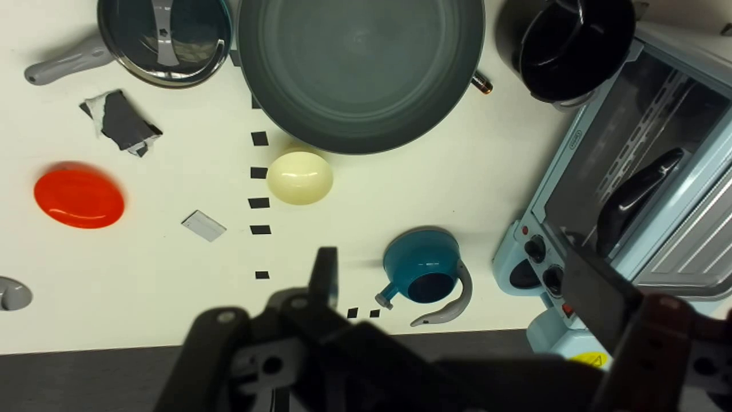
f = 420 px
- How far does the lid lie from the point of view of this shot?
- 398 mm.
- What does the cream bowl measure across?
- 80 mm.
